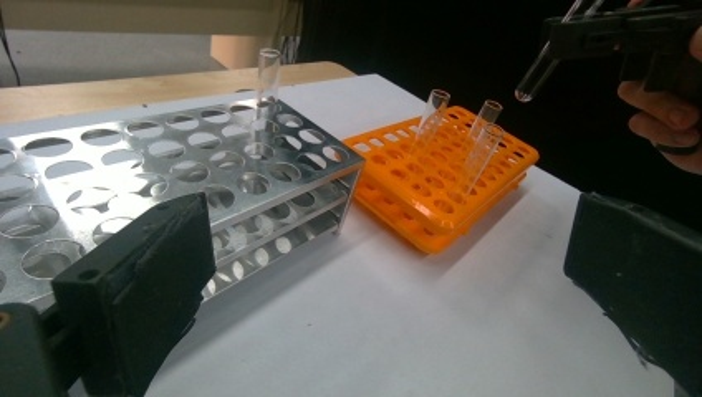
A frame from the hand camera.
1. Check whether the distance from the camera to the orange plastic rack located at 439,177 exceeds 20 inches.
Nope.
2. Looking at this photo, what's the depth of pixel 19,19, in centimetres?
113.0 centimetres.
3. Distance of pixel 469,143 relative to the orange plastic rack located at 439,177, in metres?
0.099 metres.
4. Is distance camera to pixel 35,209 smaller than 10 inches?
Yep.
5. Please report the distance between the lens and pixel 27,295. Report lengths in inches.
4.8 inches.
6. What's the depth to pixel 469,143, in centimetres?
39.0 centimetres.
